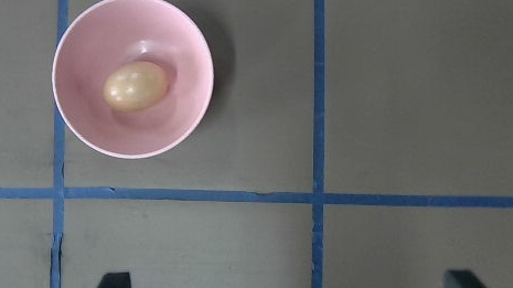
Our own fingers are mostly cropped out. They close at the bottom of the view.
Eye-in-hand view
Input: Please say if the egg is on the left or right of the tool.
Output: For alignment with the egg, the direction of travel is left.
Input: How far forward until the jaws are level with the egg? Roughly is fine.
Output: The axial distance from the jaws to the egg is 12 in.
